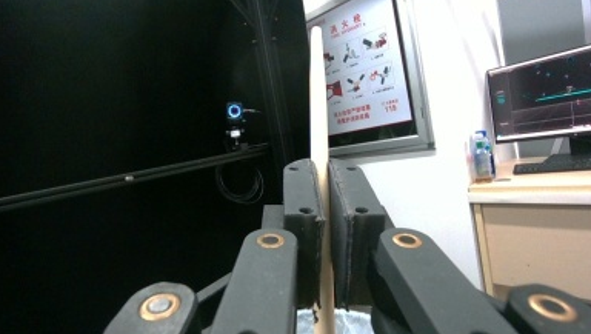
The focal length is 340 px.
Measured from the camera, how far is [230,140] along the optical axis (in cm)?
150.8

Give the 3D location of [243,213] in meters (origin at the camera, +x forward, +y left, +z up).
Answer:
(1.581, 0.244, -0.218)

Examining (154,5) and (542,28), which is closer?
(154,5)

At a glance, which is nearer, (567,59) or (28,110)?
(28,110)

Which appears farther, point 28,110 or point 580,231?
point 580,231

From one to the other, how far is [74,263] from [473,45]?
182.1cm

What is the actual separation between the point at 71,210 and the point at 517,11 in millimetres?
2188

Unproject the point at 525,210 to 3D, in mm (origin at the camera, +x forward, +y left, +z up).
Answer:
(1246, -855, -160)

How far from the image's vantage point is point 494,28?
5.645 feet

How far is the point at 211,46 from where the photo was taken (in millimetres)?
1463

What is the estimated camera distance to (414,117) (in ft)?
4.674

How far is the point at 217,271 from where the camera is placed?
1478mm

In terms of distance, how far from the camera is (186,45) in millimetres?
1388

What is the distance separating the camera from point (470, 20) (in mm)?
1497

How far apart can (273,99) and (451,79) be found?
2.470 feet

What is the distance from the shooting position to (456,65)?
1367 millimetres

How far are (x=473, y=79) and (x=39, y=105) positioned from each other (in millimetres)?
1663

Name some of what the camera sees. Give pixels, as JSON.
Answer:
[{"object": "thin pale wooden stick", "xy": [319, 103]}]
